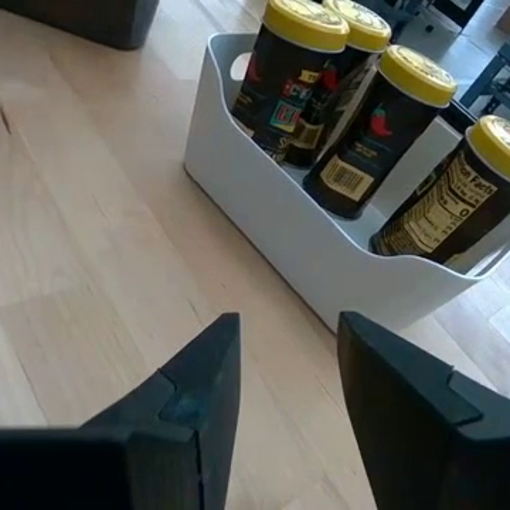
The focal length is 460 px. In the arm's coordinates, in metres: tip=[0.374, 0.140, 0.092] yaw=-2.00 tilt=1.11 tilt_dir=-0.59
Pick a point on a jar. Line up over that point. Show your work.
Jar: at (497, 167)
Where the gripper would land: (192, 469)
Offset right in the picture ≈ 0.128 m
Offset up in the picture ≈ 0.134 m
Picture right, in the arm's axes = (cos(yaw), sin(yaw)) = (cos(-2.00), sin(-2.00)) = (-0.416, -0.909)
Picture up, in the arm's axes = (-sin(yaw), cos(yaw)) = (0.909, -0.416)
Move = offset right × picture right + offset up × picture up = 0.128 × (-0.416, -0.909) + 0.134 × (0.909, -0.416) = (0.069, -0.172) m
New position = tip + move = (0.374, 0.140) + (0.069, -0.172) = (0.443, -0.032) m
Distance to move = √(0.069² + (-0.172)²) = 0.185 m
Lined up before the move (within 0.02 m)? 0.185 ≥ 0.02, so no
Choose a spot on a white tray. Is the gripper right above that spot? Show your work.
White tray: at (390, 288)
Where the gripper would land: (192, 469)
Offset right in the picture ≈ 0.078 m
Offset up in the picture ≈ 0.075 m
Picture right, in the arm's axes = (cos(yaw), sin(yaw)) = (cos(-2.00), sin(-2.00)) = (-0.416, -0.909)
Picture up, in the arm's axes = (-sin(yaw), cos(yaw)) = (0.909, -0.416)
Move = offset right × picture right + offset up × picture up = 0.078 × (-0.416, -0.909) + 0.075 × (0.909, -0.416) = (0.036, -0.102) m
New position = tip + move = (0.374, 0.140) + (0.036, -0.102) = (0.410, 0.038) m
Distance to move = √(0.036² + (-0.102)²) = 0.108 m
Lined up (within 0.02 m)? 0.108 ≥ 0.02, so no
